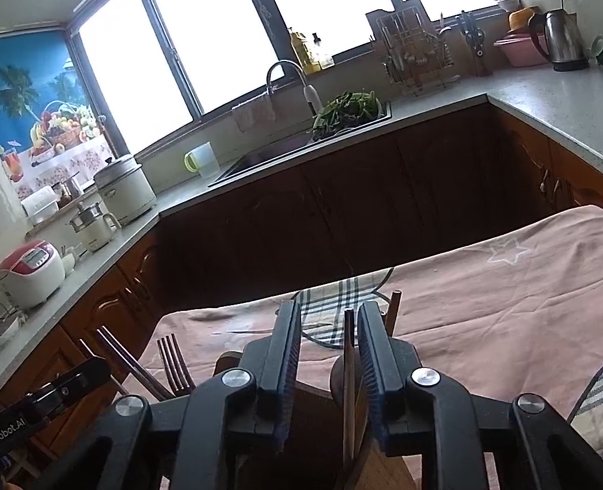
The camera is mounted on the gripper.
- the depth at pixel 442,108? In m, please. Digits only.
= 1.04
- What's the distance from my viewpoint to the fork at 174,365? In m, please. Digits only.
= 0.24
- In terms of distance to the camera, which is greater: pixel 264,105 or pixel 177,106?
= pixel 177,106
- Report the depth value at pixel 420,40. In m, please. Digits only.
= 1.24
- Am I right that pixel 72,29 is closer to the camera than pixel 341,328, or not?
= No
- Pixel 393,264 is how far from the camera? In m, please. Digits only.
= 1.38
